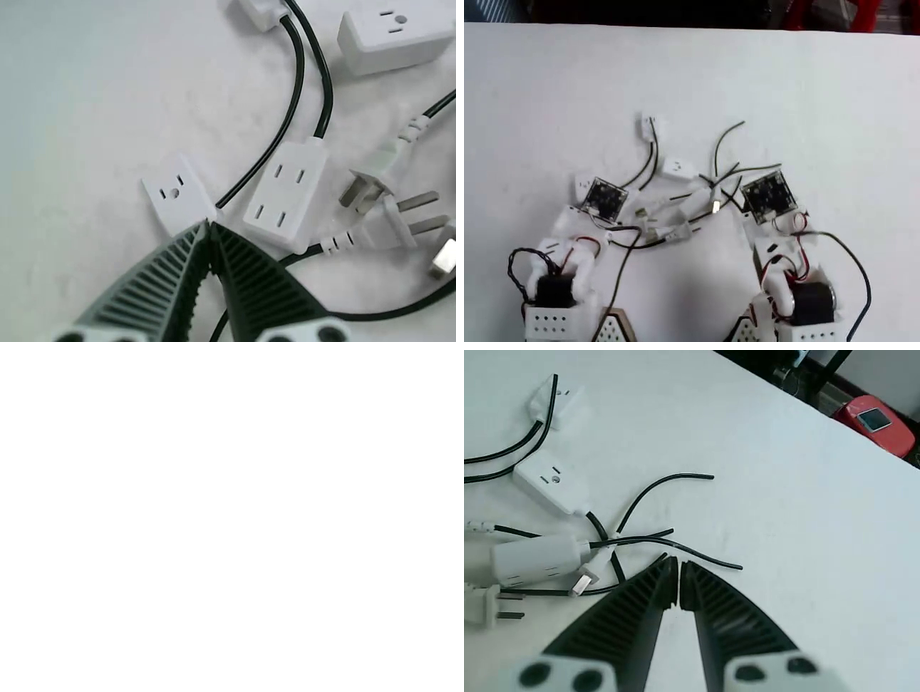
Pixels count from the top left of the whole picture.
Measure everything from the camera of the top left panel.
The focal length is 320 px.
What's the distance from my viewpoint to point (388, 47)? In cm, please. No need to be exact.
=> The depth is 16 centimeters.
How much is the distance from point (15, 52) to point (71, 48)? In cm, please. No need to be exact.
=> Around 8 centimeters, point to point.
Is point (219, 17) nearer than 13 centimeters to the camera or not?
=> nope
